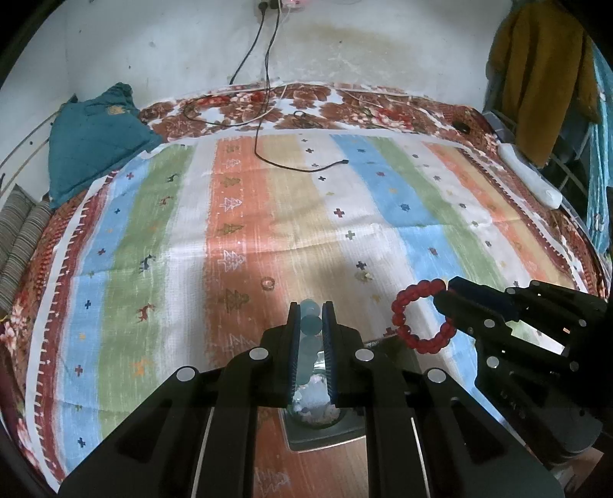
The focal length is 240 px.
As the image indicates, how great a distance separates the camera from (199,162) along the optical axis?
47.5 cm

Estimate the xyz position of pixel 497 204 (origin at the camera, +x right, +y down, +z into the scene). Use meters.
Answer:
(0.550, -0.141, 0.519)

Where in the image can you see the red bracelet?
(423, 318)

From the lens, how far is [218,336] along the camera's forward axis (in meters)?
0.253

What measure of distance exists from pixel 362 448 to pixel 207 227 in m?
0.380

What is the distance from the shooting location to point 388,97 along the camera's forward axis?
2.612 feet

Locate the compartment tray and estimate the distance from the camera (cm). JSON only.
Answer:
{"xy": [326, 435], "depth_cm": 19.6}

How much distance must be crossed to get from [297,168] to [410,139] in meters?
0.459

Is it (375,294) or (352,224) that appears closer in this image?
(375,294)

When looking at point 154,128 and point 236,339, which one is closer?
point 236,339

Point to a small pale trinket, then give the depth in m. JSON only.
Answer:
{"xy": [363, 276], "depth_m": 0.333}

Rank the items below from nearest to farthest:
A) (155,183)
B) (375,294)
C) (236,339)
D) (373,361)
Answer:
(373,361) < (236,339) < (375,294) < (155,183)

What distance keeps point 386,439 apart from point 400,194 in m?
0.485

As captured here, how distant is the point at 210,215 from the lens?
1.246 feet

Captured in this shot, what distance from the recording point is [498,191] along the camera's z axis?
56.9 centimetres

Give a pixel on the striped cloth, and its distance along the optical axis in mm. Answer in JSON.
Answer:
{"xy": [267, 199], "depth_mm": 417}

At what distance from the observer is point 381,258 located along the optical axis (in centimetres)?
35.4

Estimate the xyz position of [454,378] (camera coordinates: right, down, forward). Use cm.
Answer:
(19.0, 16.5, 23.4)

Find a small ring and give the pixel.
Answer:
[267, 283]

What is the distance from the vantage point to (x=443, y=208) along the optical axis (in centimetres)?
45.4

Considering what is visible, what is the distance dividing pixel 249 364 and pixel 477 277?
0.425 m

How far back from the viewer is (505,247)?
408mm
